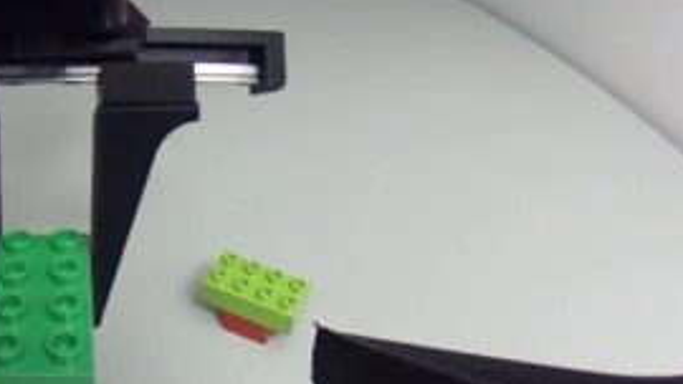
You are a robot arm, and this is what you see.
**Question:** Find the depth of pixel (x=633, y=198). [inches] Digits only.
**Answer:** 22.1

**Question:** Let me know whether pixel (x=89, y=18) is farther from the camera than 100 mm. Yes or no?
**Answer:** Yes.

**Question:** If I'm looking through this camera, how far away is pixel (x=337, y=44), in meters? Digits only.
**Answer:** 0.733

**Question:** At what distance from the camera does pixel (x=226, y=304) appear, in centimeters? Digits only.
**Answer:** 35.3

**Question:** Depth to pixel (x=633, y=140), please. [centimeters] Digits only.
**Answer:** 65.4

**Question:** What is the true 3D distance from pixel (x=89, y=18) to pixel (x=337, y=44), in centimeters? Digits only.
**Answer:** 60.4

